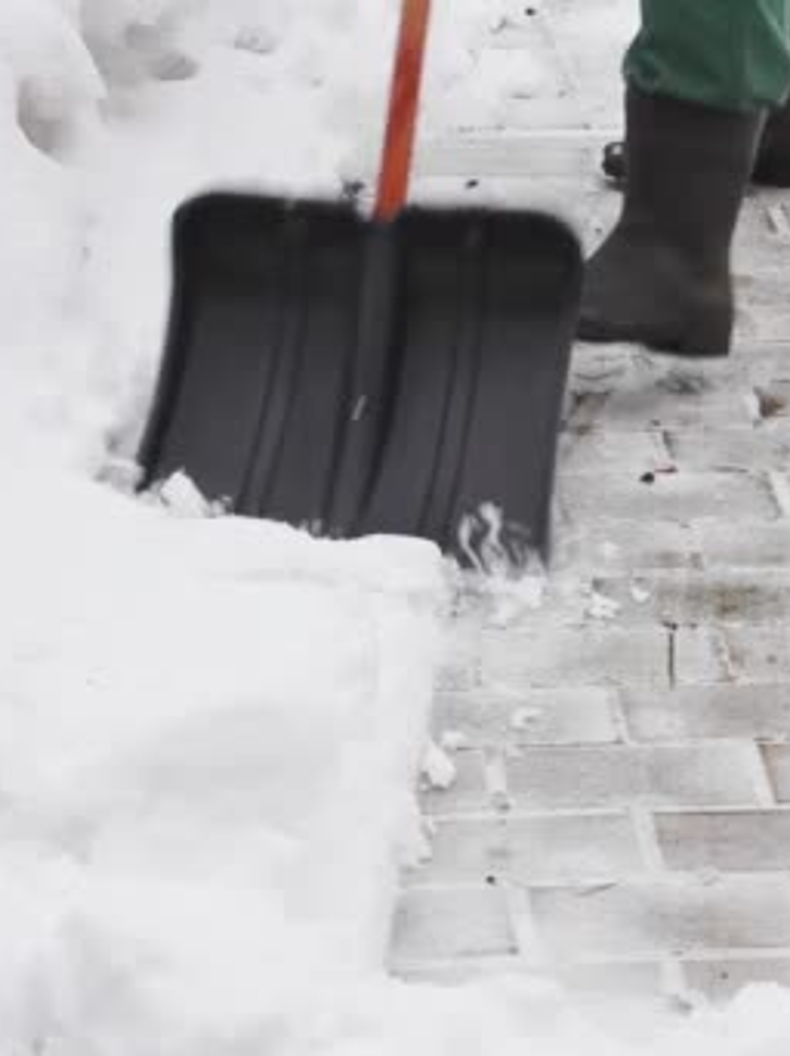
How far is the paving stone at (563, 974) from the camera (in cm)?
247.5
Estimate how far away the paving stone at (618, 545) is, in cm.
325.0
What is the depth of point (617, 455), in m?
3.479
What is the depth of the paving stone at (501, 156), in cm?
429.3
